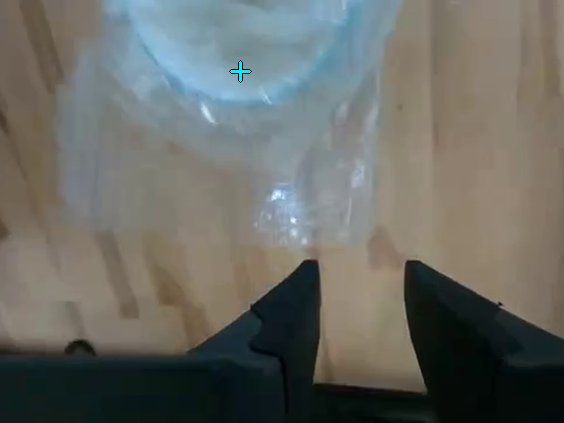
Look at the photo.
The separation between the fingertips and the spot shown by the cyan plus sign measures 17.5 centimeters.
